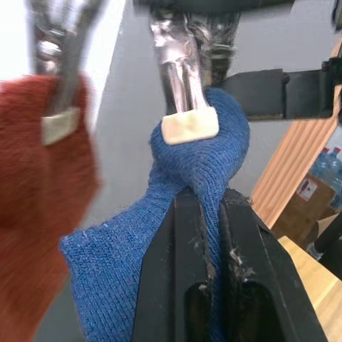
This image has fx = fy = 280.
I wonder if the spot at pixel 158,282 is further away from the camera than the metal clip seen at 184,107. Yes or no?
no
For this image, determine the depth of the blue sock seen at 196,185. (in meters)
0.089 meters
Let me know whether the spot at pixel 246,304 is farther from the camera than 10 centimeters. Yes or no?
no
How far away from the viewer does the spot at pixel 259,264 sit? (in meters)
0.062 meters
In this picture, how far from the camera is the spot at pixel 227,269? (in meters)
0.066 meters
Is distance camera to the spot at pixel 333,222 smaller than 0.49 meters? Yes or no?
no
